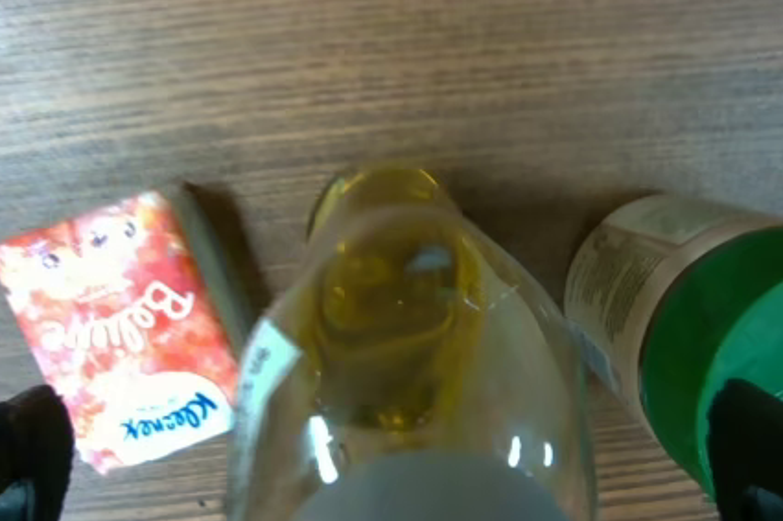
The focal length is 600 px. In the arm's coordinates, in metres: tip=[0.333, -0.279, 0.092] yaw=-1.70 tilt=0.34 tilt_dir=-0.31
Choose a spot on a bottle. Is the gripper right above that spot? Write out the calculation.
Bottle: pixel (721, 295)
Spot straight below the gripper: (383, 272)
Gap right in the image ≈ 0.067 m
Gap up in the image ≈ 0.013 m, ignoring height (the point only appears below the landing spot because of the viewpoint)
Image right, in the arm's axes = (cos(yaw), sin(yaw)) = (cos(-1.70), sin(-1.70)) = (-0.129, -0.992)
Image up, in the arm's axes = (-sin(yaw), cos(yaw)) = (0.992, -0.129)
Move = gap right * image right + gap up * image up = 0.067 * (-0.129, -0.992) + 0.013 * (0.992, -0.129) = (0.004, -0.068) m
Target = tip + move = (0.333, -0.279) + (0.004, -0.068) = (0.337, -0.347) m
Length of the move = sqrt(0.004^2 + (-0.068)^2) = 0.068 m
Lined up (within 0.02 m)? 0.068 >= 0.02, so no
